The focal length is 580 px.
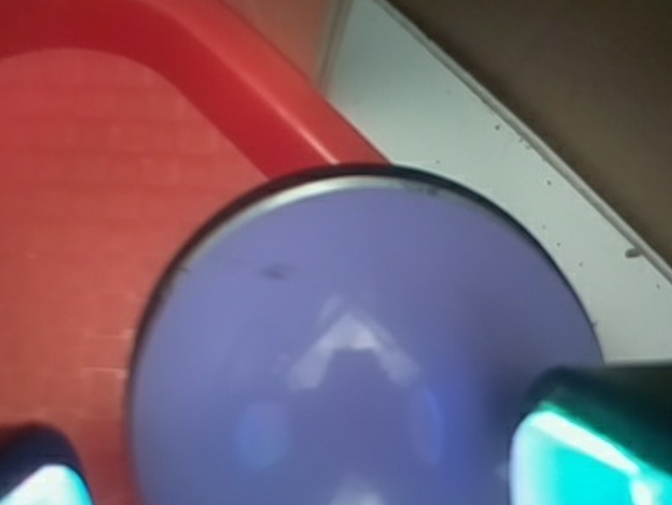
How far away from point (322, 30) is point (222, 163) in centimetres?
3.9

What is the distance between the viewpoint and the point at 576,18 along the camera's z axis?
0.122 meters

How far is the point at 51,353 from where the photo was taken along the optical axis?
117 mm

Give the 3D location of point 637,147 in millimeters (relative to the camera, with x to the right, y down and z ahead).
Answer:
(70, -24, 133)

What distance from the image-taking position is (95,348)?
4.66 inches

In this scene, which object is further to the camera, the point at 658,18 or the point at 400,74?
the point at 400,74

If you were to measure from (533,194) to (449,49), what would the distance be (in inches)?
1.72

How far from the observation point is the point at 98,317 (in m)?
0.120

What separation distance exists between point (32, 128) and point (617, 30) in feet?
0.422

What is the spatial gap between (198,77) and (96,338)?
0.203 feet

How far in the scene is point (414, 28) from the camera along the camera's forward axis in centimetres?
15.4

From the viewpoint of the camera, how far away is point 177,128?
13.2 centimetres

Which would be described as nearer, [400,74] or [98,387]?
[98,387]

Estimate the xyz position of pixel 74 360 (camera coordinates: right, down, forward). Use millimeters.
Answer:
(-55, 23, 117)

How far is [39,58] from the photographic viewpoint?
0.130 meters

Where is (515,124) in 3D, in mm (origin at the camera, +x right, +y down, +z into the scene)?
(47, -33, 152)

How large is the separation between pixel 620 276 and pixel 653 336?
0.055 feet

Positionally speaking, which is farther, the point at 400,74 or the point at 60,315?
the point at 400,74

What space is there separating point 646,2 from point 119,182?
0.115 m

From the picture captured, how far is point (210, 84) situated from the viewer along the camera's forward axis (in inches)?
5.04

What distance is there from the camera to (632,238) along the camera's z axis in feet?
0.491
